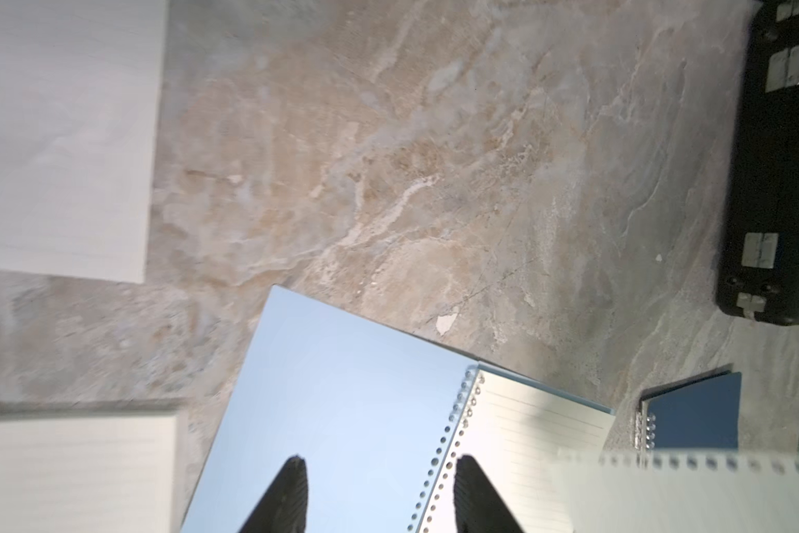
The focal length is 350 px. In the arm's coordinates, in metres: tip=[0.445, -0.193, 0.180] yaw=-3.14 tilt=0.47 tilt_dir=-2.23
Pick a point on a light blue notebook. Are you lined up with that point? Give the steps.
Light blue notebook: pixel (350, 395)
Going straight down, the gripper lands at: (313, 318)
Offset right in the picture ≈ 0.028 m
Offset up in the picture ≈ -0.060 m
Picture right, in the arm's axes = (cos(yaw), sin(yaw)) = (cos(-3.14), sin(-3.14)) = (-1.000, -0.002)
Picture up, in the arm's axes = (-sin(yaw), cos(yaw)) = (0.002, -1.000)
Move = offset right · picture right + offset up · picture up = 0.028 · (-1.000, -0.002) + (-0.060) · (0.002, -1.000) = (-0.028, 0.060) m
Target = tip + move = (0.445, -0.193) + (-0.028, 0.060) = (0.417, -0.133) m
Length of the move = √((-0.028)² + 0.060²) = 0.066 m
Lined up (within 0.02 m)? 0.066 ≥ 0.02, so no
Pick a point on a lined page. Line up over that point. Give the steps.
Lined page: pixel (46, 494)
Going straight down, the gripper lands at: (313, 318)
Offset right in the picture ≈ -0.169 m
Offset up in the picture ≈ -0.095 m
Picture right, in the arm's axes = (cos(yaw), sin(yaw)) = (cos(-3.14), sin(-3.14)) = (-1.000, -0.002)
Picture up, in the arm's axes = (-sin(yaw), cos(yaw)) = (0.002, -1.000)
Move = offset right · picture right + offset up · picture up = -0.169 · (-1.000, -0.002) + (-0.095) · (0.002, -1.000) = (0.169, 0.095) m
Target = tip + move = (0.445, -0.193) + (0.169, 0.095) = (0.614, -0.098) m
Length of the move = √(0.169² + 0.095²) = 0.194 m
Lined up before the move (within 0.02 m)? 0.194 ≥ 0.02, so no
